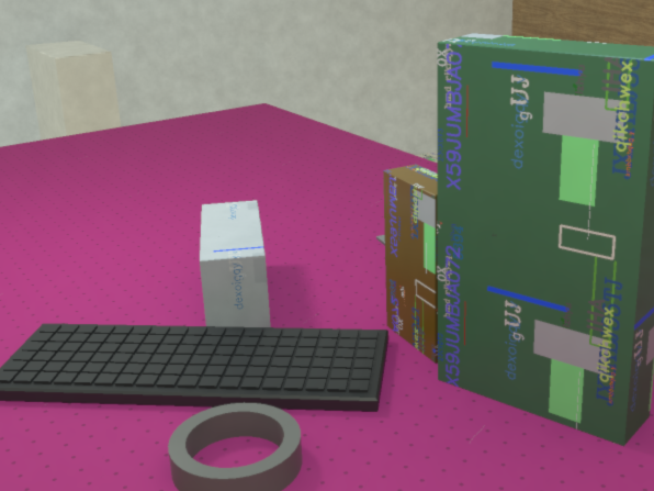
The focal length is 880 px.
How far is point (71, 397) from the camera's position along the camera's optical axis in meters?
0.79

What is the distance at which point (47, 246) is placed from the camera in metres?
1.16

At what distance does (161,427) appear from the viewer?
74.8 cm

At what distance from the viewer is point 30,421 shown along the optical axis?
2.521ft

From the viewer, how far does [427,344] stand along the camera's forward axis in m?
0.83

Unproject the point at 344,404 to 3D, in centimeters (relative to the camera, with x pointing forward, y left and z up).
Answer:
(75.3, -1.5, -13.6)

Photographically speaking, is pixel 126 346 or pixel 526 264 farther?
pixel 126 346

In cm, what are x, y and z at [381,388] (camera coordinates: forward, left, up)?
(78.3, -4.8, -12.7)

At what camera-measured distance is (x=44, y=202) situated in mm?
1335

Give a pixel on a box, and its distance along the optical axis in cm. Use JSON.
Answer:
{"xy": [554, 223], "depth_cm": 66.7}

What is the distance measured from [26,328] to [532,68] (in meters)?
0.59

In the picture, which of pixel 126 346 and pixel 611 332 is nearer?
pixel 611 332

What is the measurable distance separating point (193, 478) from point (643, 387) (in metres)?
0.36

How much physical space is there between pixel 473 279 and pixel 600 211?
13.5cm

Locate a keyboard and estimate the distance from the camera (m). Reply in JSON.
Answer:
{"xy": [195, 367], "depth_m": 0.807}

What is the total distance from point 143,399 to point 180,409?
1.36 inches

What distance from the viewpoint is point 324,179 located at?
1383 millimetres

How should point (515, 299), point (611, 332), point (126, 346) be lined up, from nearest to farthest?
point (611, 332), point (515, 299), point (126, 346)

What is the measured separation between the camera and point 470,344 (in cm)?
75.9
